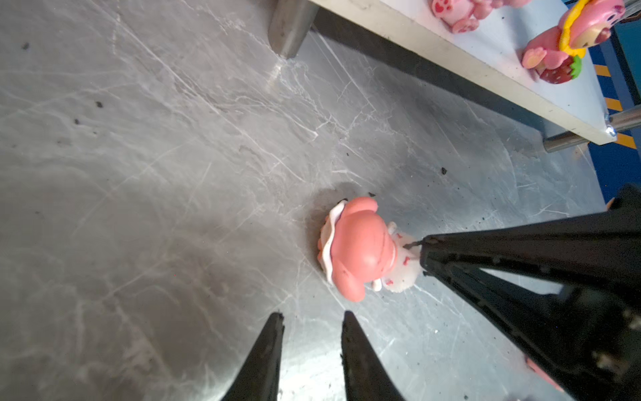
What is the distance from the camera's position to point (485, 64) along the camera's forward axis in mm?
169

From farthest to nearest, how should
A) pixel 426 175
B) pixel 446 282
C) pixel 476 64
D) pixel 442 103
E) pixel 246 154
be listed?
1. pixel 442 103
2. pixel 426 175
3. pixel 476 64
4. pixel 246 154
5. pixel 446 282

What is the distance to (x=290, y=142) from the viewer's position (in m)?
0.16

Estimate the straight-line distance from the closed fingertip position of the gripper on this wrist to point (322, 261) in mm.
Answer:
43

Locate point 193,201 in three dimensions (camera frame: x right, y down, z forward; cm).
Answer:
(-6.5, 0.3, 12.2)

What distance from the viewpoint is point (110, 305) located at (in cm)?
10.0

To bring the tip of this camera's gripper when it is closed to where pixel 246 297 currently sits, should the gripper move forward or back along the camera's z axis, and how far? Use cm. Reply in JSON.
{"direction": "forward", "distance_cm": 3.1}

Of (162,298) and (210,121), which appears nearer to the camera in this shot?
(162,298)

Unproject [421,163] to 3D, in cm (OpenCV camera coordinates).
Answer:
(10.5, -3.0, 21.6)

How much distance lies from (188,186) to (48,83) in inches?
2.89

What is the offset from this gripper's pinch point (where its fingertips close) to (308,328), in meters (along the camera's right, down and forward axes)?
(-0.001, 0.025, 0.043)

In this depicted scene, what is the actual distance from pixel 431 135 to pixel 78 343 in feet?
0.93

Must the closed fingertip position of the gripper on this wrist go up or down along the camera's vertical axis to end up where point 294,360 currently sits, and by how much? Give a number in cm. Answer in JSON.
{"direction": "down", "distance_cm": 3.8}

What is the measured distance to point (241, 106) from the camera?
14.5 centimetres

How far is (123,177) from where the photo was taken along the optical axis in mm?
110

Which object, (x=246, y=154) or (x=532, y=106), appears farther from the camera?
(x=532, y=106)

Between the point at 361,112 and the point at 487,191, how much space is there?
186 mm

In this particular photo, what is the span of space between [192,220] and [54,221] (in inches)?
2.06

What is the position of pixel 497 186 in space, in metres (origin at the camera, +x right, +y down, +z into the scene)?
(0.226, -0.011, 0.274)

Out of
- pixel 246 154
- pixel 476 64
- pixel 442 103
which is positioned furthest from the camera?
pixel 442 103

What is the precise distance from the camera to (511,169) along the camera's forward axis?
298 millimetres

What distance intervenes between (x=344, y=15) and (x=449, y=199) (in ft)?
0.60

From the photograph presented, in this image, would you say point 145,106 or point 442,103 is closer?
point 145,106

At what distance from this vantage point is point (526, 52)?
0.20 metres

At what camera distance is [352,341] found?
0.246ft

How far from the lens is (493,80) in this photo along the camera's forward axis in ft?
0.60

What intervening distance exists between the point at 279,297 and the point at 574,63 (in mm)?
288
